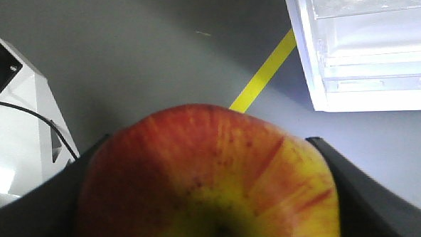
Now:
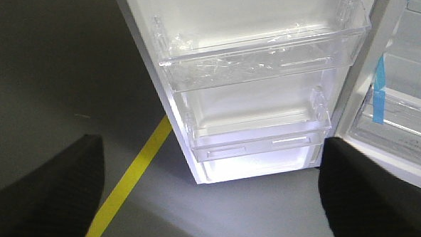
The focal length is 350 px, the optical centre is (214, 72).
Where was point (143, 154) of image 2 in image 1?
[259, 75]
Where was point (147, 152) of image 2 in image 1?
[264, 74]
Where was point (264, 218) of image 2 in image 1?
[387, 153]
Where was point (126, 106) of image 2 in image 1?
[244, 26]
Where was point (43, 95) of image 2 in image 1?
[168, 11]
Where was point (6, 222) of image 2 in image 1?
on the gripper
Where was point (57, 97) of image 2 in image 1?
[181, 14]
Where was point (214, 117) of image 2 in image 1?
[349, 45]
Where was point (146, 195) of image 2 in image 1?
[262, 114]
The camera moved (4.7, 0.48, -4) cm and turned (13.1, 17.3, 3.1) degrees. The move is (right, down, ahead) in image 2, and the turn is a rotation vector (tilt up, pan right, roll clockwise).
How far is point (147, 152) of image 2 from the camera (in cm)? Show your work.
Match in image 1: (264, 74)
Lens distortion: small
Corrected for the turn = (264, 74) rotated by (-13.1, -17.3, -3.1) degrees = (159, 156)
Parallax in x = 159 − 147 = 12 px
Pixels from centre = 159 − 214 = -55 px
Depth = (focal length × move right − pixels from centre × move ahead) / parallax = (350 × 4.7 − (-55) × (-4)) / 12 = (1645 − 220) / 12 = 1425 / 12 = 118.8 cm
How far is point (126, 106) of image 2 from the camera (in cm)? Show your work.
Match in image 1: (244, 26)
Lens distortion: small
Corrected for the turn = (244, 26) rotated by (-13.1, -17.3, -3.1) degrees = (136, 108)
Parallax in x = 136 − 126 = 10 px
Pixels from centre = 136 − 214 = -78 px
Depth = (focal length × move right − pixels from centre × move ahead) / parallax = (350 × 4.7 − (-78) × (-4)) / 10 = (1645 − 312) / 10 = 1333 / 10 = 133.3 cm
